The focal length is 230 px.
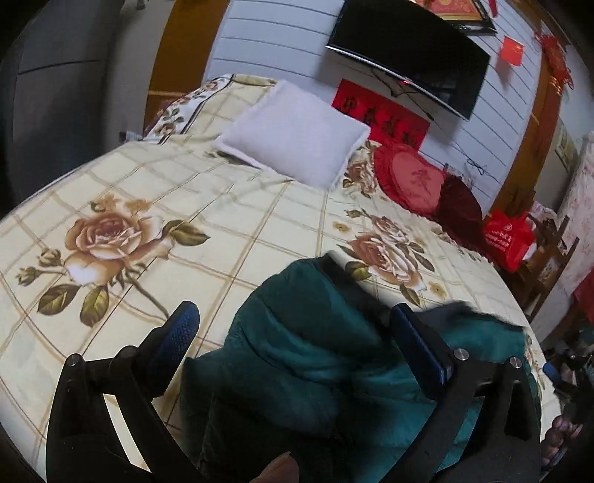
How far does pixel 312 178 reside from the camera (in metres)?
0.664

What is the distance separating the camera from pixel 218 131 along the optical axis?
0.683m

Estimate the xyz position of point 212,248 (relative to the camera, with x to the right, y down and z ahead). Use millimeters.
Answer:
(-117, 7, 316)

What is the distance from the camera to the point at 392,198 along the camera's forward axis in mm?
957

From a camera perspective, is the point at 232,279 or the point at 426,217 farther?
the point at 426,217

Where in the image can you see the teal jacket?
(316, 334)

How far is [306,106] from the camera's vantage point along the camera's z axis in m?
0.678

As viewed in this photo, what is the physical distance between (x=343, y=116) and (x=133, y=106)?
1.150 m

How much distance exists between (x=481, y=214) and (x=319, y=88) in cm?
115.9

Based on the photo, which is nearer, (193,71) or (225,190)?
(225,190)

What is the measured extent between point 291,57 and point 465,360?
1.149 meters

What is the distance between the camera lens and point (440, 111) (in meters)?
0.828

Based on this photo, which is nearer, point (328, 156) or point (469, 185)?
point (328, 156)

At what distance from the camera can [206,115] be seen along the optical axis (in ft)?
2.241

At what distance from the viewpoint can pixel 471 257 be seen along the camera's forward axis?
677mm

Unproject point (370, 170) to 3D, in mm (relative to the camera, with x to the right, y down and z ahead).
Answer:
(337, -324, 939)

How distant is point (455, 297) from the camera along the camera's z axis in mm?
418

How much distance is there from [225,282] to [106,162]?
0.418 m
